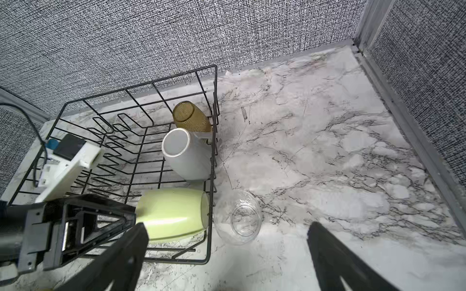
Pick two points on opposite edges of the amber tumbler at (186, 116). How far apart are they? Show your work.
True size ~ 7.0 cm
Edges: (172, 116), (206, 117)
Apparent size = sqrt((206 - 172)**2 + (117 - 116)**2) = 34 px
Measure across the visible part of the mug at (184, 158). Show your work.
True size ~ 6.8 cm
Edges: (175, 171), (200, 139)
Apparent size = sqrt((200 - 175)**2 + (171 - 139)**2) = 41 px
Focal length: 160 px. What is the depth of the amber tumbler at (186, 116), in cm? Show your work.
Distance = focal length * true size / apparent size = 160 * 7.0 / 34 = 32.9 cm
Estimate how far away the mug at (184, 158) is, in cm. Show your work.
Distance = focal length * true size / apparent size = 160 * 6.8 / 41 = 26.5 cm
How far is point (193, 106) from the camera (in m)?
0.341
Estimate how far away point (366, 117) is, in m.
0.332
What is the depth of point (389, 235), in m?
0.246
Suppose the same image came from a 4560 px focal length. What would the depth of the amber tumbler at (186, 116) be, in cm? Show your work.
Distance = focal length * true size / apparent size = 4560 * 7.0 / 34 = 938.8 cm
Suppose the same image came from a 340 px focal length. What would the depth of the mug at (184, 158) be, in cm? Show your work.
Distance = focal length * true size / apparent size = 340 * 6.8 / 41 = 56.4 cm
